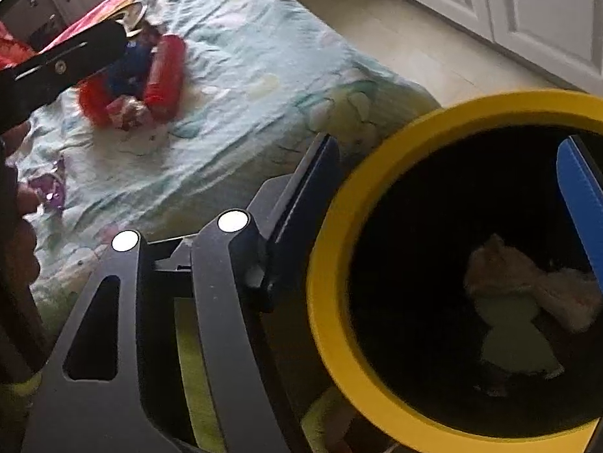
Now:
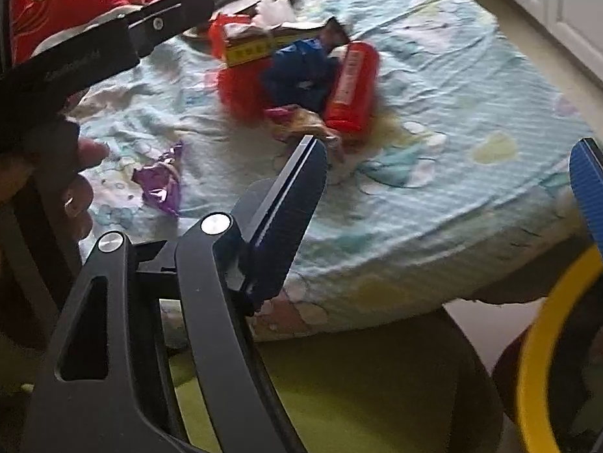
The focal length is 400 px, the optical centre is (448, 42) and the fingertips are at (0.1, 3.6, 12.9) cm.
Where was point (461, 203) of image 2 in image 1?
[232, 135]
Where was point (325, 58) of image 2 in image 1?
[143, 55]
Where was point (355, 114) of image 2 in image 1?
[164, 90]
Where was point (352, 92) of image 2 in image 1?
[160, 73]
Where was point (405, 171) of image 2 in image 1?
[199, 124]
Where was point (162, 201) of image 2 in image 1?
[51, 201]
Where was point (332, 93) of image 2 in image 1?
[147, 78]
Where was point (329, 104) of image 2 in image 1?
[145, 88]
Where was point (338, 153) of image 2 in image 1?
[152, 123]
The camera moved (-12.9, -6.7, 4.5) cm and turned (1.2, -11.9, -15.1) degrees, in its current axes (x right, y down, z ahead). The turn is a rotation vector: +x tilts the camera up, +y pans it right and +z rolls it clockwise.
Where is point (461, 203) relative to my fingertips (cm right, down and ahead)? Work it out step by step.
In image 1: (232, 135)
Lens distortion: too large to triangulate
Estimated depth ~ 24.9 cm
Right of the camera ~ 0.9 cm
Down from the camera ~ 10.6 cm
From the fingertips = (right, down, depth) - fingertips = (0.9, 10.6, 24.9) - (0.1, 3.6, 12.9) = (0.8, 7.0, 12.0) cm
Between the fingers? no
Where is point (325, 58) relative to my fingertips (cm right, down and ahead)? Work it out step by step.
In image 1: (143, 55)
Lens distortion: too large to triangulate
Estimated depth ~ 32.7 cm
Right of the camera ~ -10.5 cm
Down from the camera ~ 1.4 cm
From the fingertips = (right, down, depth) - fingertips = (-10.5, 1.4, 32.7) - (0.1, 3.6, 12.9) = (-10.6, -2.2, 19.8) cm
Between the fingers? no
